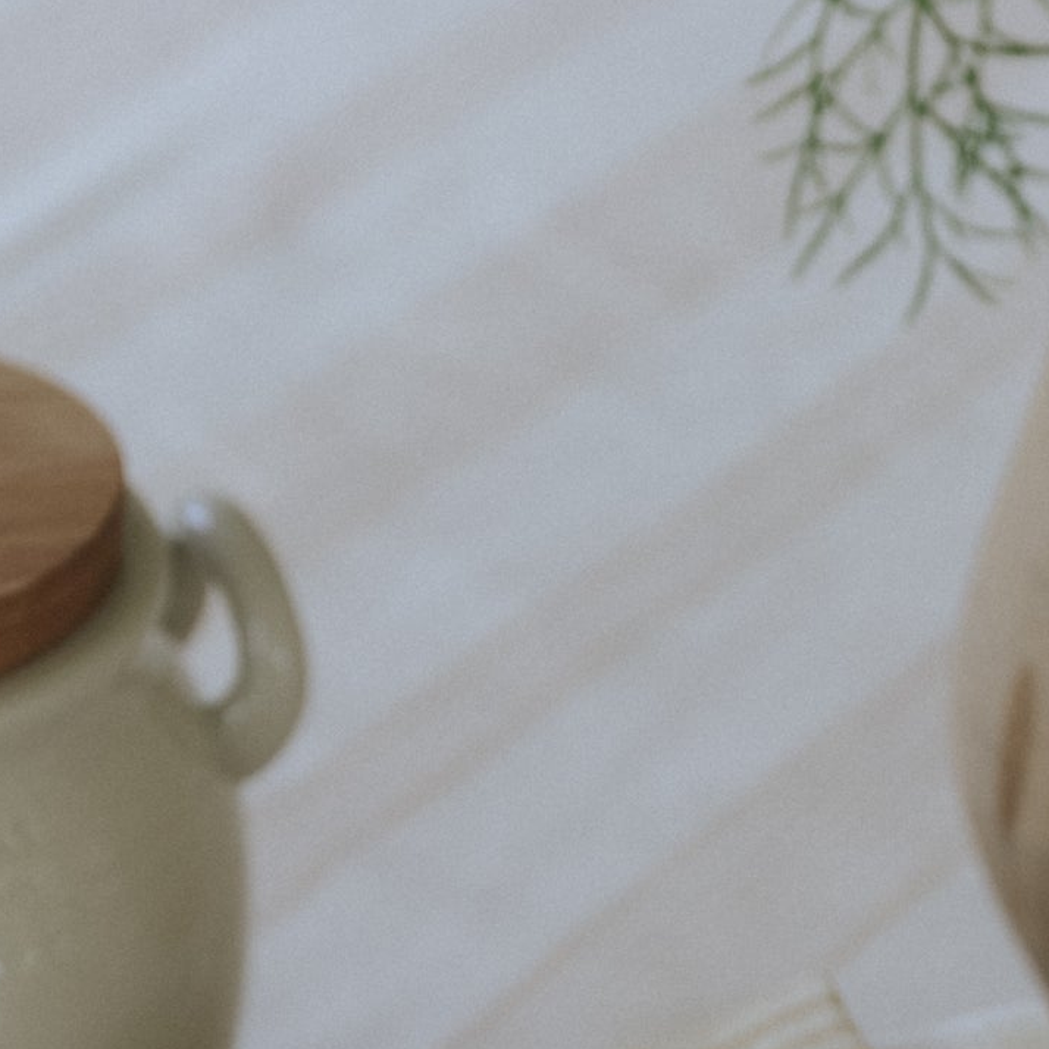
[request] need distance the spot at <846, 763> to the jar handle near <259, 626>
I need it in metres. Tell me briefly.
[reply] 0.211 meters or so.
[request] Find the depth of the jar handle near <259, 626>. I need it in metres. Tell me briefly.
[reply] I'd say 0.907 meters.
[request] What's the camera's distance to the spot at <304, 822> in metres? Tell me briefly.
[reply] Close to 1.077 meters.
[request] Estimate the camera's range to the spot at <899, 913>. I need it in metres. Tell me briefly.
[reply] Depth: 1.043 meters.
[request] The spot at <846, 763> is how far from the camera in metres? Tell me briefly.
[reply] The spot at <846, 763> sits about 1.086 meters away.
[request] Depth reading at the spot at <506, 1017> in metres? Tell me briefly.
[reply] Roughly 1.017 meters.
